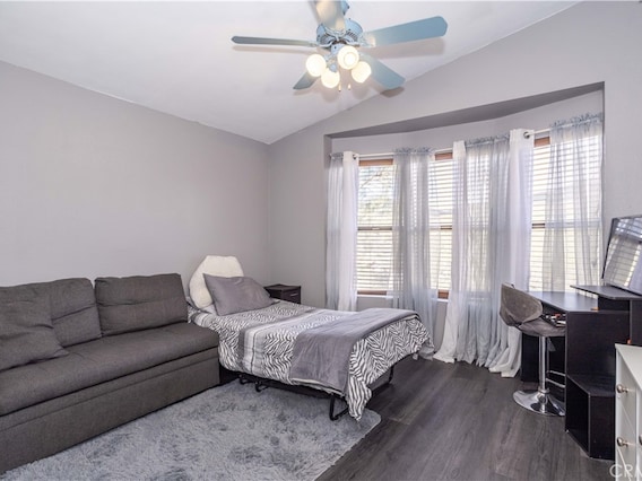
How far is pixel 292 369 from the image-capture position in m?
2.72

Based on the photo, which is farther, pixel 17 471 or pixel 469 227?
pixel 469 227

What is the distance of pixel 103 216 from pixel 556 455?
399 cm

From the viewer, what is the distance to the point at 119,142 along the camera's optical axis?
3.52m

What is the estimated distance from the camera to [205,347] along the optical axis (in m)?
3.18

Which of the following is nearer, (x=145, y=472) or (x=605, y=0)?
(x=145, y=472)

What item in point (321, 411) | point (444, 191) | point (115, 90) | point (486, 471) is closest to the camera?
point (486, 471)

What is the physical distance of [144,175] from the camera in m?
3.72

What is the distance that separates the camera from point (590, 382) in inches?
90.4

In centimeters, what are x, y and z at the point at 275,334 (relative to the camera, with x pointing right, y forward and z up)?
(-37, 295, -77)

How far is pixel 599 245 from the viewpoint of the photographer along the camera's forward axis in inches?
118

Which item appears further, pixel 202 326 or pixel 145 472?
pixel 202 326

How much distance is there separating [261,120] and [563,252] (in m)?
3.54

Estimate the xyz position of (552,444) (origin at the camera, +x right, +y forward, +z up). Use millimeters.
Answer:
(1515, 2300, -1336)

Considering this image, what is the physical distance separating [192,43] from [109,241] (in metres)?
1.92

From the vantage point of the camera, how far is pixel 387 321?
2.97 m

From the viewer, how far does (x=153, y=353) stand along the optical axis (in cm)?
277

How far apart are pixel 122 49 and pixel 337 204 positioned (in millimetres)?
2675

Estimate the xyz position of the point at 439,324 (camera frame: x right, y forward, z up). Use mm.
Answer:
(1381, 4144, -982)

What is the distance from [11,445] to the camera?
2090 millimetres

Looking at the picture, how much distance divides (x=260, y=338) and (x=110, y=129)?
240cm

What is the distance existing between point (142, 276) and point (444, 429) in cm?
301

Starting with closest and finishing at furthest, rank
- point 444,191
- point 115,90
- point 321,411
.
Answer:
point 321,411
point 115,90
point 444,191
